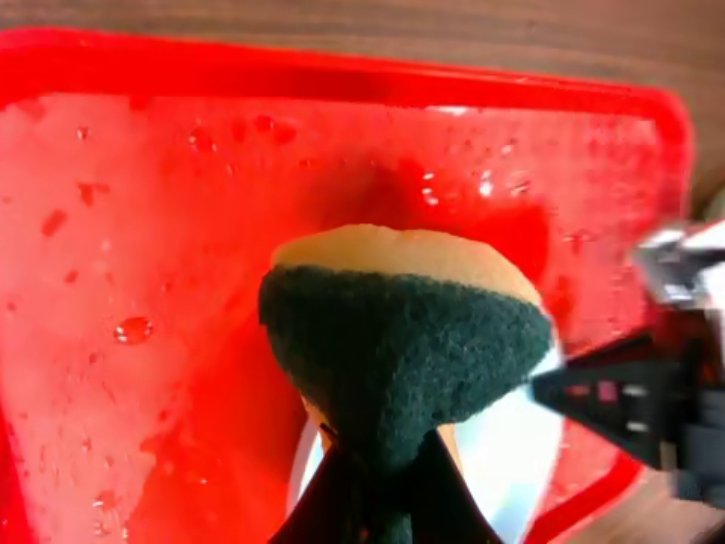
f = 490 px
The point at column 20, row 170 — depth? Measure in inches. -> About 6.1 inches.
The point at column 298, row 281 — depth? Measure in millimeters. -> Its depth is about 83 millimeters.
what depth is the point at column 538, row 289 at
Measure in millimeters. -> Around 290 millimeters.
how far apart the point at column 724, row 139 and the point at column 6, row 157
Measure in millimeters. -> roughly 466 millimeters
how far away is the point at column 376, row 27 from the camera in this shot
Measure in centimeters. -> Depth: 20.8 centimeters.
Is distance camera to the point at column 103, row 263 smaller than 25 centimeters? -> Yes.
